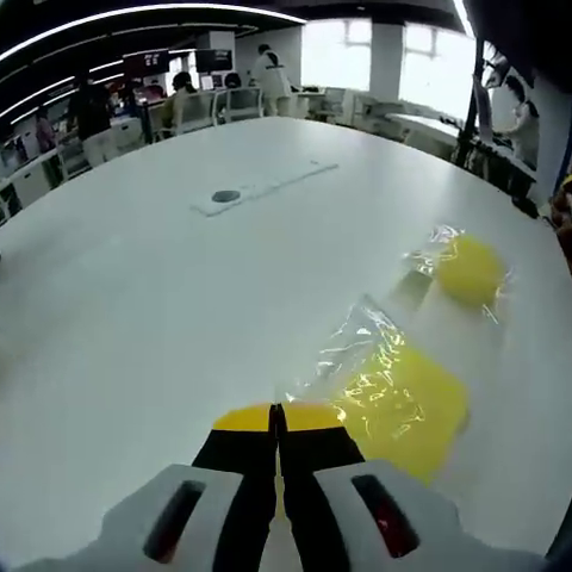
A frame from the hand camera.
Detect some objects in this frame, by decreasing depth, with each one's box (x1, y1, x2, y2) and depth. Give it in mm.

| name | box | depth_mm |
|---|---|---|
| office chair | [315, 87, 346, 122] | 3663 |
| office chair | [224, 88, 262, 123] | 2444 |
| office chair | [174, 92, 216, 135] | 1934 |
| yellow round object | [435, 235, 505, 307] | 184 |
| yellow sponge in plastic | [331, 337, 468, 483] | 134 |

